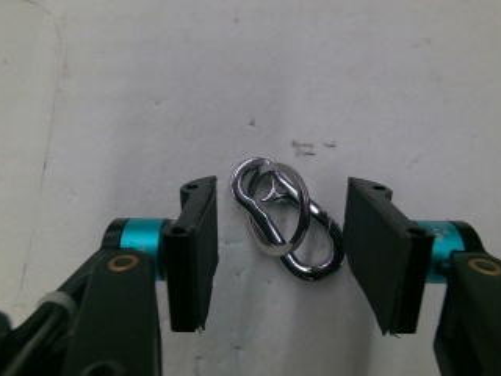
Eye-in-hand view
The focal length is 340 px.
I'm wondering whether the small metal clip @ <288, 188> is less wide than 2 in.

yep

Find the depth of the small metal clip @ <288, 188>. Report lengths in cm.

11.9

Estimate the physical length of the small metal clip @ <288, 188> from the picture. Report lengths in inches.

1.9

